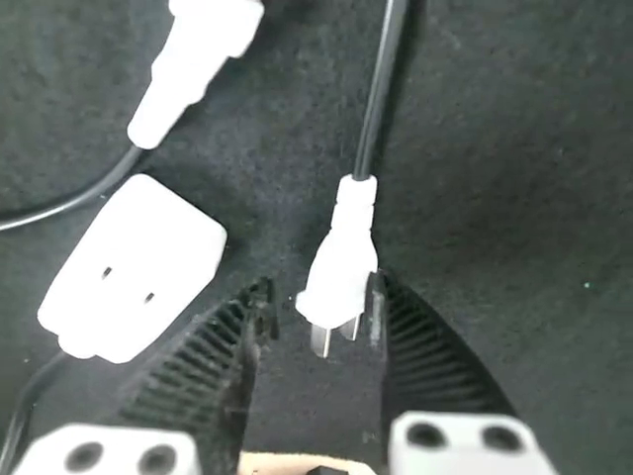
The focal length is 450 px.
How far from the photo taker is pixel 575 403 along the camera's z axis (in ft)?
0.51

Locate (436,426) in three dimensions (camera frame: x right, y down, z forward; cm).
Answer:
(2.2, 3.4, 7.9)

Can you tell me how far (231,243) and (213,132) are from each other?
0.03m

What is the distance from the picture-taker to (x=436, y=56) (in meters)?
0.10

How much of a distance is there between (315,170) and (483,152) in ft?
0.13

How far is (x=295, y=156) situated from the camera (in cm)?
11.1

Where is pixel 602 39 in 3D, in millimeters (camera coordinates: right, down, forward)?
(61, -40, 94)

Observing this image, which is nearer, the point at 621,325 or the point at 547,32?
the point at 547,32

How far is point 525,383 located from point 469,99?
3.98 inches

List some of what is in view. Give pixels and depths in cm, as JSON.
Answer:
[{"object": "plug", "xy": [339, 260], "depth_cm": 11.9}]

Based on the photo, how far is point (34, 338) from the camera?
14.9cm

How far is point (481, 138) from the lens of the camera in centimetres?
10.6

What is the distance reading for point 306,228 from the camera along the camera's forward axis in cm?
12.1

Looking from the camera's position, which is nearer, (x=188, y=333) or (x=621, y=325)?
(x=188, y=333)

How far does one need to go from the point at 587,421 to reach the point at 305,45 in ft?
0.53

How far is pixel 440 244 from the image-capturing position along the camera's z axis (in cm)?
12.3

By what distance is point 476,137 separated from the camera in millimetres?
106

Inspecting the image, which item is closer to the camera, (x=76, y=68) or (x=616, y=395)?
(x=76, y=68)
